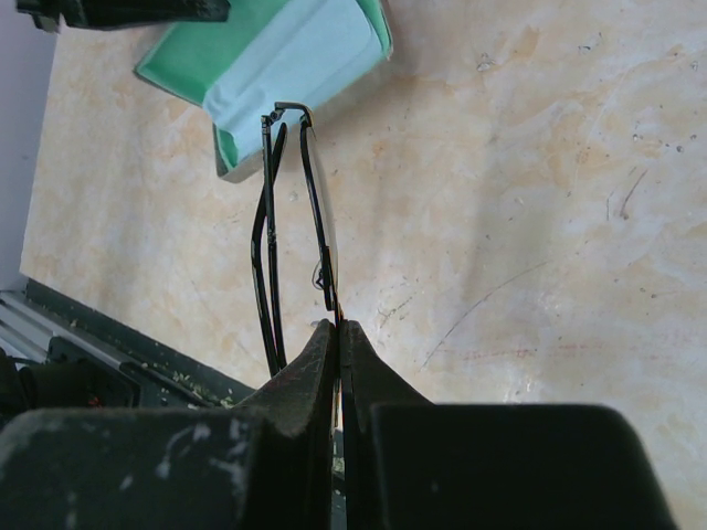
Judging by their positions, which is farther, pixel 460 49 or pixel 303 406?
pixel 460 49

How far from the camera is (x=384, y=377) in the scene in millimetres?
94

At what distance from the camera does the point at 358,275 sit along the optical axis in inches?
12.46

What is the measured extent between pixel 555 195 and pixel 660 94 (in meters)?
0.070

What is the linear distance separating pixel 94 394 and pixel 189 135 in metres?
0.304

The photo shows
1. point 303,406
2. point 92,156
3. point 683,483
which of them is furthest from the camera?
point 92,156

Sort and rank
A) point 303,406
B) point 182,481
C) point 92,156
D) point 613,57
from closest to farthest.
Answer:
point 182,481
point 303,406
point 613,57
point 92,156

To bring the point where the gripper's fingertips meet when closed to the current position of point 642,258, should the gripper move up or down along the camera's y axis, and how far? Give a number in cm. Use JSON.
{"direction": "up", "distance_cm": 2.5}

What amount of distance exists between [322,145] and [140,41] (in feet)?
1.049

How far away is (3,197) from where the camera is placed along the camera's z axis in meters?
0.651

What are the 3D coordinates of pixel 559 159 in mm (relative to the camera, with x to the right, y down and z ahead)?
(119, -63, 248)

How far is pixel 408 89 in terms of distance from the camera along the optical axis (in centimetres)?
30.4

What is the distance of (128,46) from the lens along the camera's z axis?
0.513 meters

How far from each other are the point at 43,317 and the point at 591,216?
0.668 meters

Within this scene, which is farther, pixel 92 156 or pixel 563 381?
pixel 92 156

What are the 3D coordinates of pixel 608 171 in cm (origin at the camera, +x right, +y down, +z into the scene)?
(13.9, -5.3, 23.4)

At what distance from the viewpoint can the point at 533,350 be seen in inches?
9.78

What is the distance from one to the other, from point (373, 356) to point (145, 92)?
0.501m

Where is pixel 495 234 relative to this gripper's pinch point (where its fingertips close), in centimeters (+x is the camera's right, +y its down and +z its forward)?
(9.1, -4.1, 11.6)

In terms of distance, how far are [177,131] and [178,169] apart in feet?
0.134

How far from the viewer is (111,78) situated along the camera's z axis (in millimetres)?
531

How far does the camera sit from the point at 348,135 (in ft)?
1.080

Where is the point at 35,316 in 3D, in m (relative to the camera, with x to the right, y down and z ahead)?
(-0.446, 0.067, 0.601)

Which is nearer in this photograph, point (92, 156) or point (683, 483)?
point (683, 483)

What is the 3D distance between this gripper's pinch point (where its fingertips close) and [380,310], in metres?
0.157

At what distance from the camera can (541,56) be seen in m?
0.256

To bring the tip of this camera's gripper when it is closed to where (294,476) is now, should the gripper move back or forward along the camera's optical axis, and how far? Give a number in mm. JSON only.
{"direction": "back", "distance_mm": 103}
